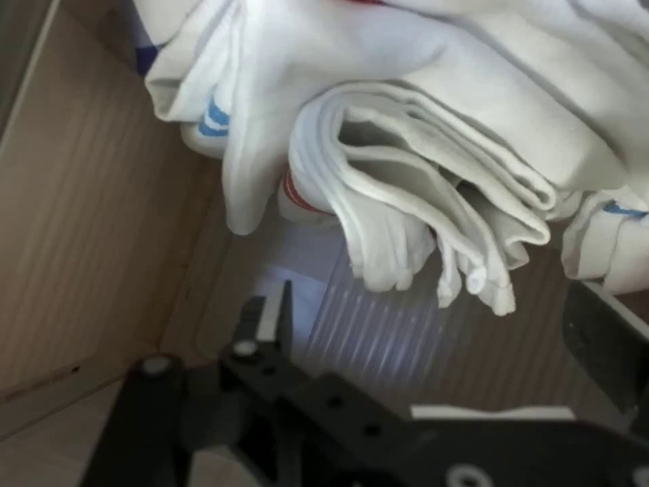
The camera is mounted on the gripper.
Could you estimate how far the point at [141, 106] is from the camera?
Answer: Approx. 25.7 cm
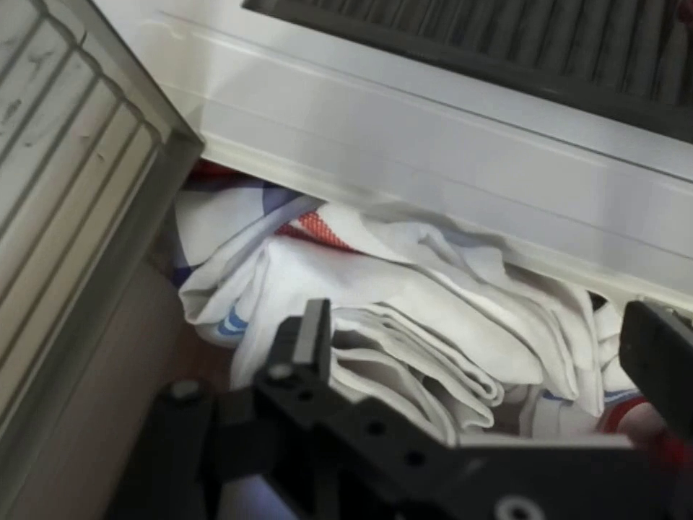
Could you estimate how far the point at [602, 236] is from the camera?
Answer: Approx. 19.0 cm
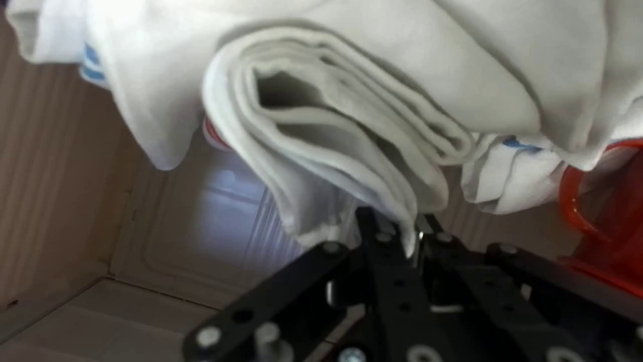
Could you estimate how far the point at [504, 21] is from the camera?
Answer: Approx. 9.5 cm
